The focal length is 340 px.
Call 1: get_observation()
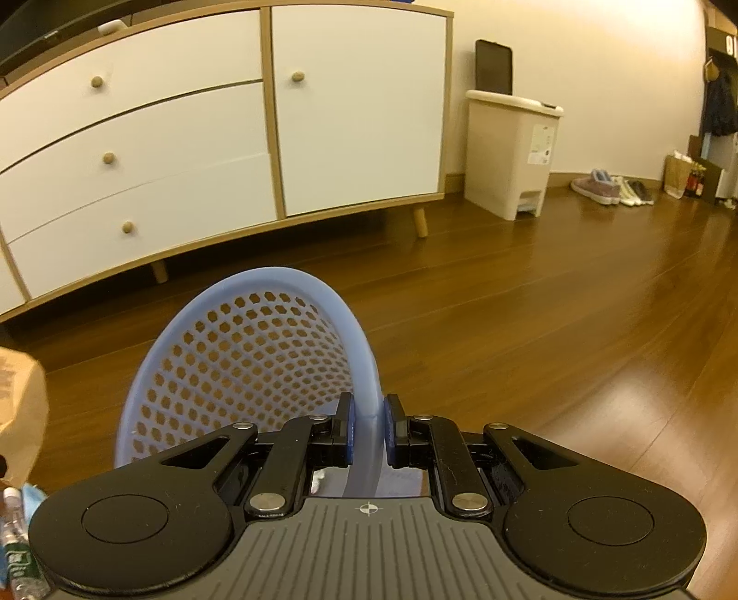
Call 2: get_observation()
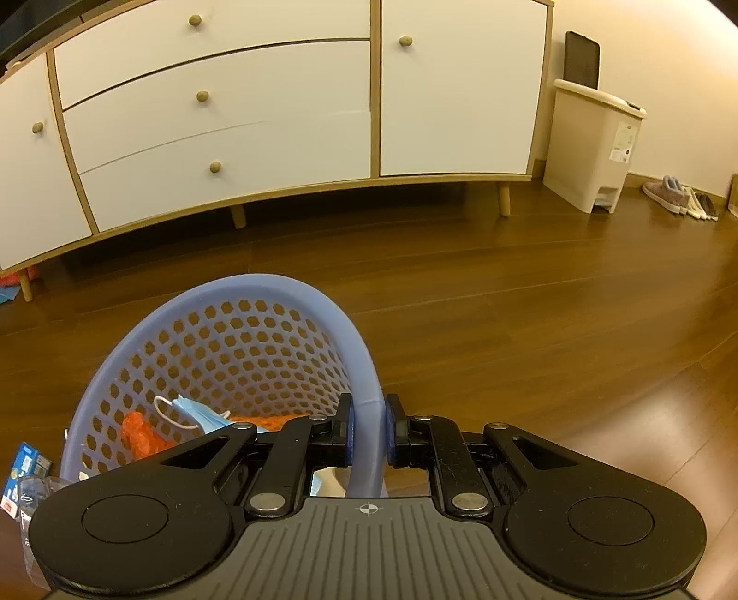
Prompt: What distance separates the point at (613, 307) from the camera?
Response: 56cm

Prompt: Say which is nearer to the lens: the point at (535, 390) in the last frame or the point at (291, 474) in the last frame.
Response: the point at (291, 474) in the last frame

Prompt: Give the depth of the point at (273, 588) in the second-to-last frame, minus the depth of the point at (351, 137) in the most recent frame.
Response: -54cm

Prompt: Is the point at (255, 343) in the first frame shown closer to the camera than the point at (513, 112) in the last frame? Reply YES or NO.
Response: YES

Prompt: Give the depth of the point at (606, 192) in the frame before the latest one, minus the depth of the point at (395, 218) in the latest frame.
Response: 28cm

